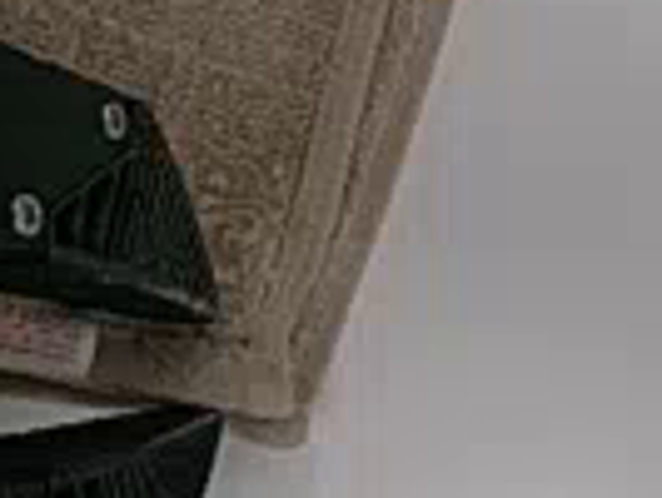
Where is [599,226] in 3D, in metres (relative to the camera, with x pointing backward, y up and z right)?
(-0.262, 0.006, 0.066)

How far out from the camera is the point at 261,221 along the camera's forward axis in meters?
0.222

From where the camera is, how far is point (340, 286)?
0.736 ft

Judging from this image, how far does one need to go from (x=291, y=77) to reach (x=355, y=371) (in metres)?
0.063

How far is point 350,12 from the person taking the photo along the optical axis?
0.229 m

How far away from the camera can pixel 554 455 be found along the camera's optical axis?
0.256 m

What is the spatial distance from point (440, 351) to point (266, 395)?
0.156 ft

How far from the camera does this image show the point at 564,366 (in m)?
0.258

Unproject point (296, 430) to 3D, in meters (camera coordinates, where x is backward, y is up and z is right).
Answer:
(-0.226, -0.037, -0.007)

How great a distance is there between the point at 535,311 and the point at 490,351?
15 millimetres

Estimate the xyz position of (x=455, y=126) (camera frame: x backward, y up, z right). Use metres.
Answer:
(-0.249, 0.028, 0.029)

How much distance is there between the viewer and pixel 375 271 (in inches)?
9.55

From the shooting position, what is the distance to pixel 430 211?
24.7 cm

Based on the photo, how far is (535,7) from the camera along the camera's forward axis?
0.257m

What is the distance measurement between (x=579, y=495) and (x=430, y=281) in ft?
0.219

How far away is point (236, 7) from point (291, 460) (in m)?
0.092

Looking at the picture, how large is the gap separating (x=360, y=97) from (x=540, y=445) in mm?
93

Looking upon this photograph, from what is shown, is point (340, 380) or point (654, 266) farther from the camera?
point (654, 266)

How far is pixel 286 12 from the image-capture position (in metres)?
0.225
